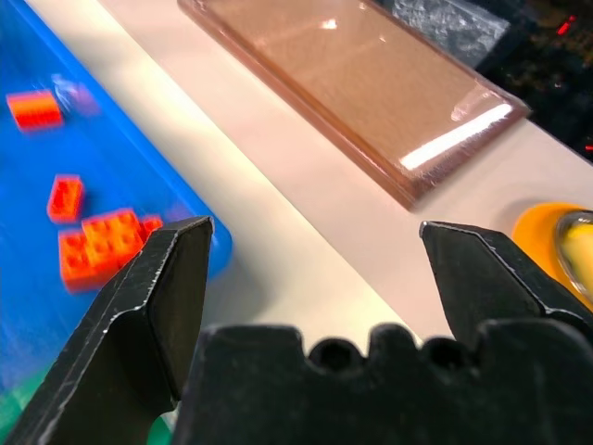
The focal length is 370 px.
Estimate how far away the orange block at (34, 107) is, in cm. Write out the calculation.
True span ~ 3.1 cm
Edges: (32, 92), (37, 129)
Span in pixels = sqrt((37 - 32)**2 + (129 - 92)**2) = 37 px
Depth = focal length * true span / span in pixels = 370 * 3.1 / 37 = 31.0 cm
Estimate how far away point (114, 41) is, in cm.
41.2
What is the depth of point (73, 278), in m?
0.217
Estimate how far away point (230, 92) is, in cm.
40.7
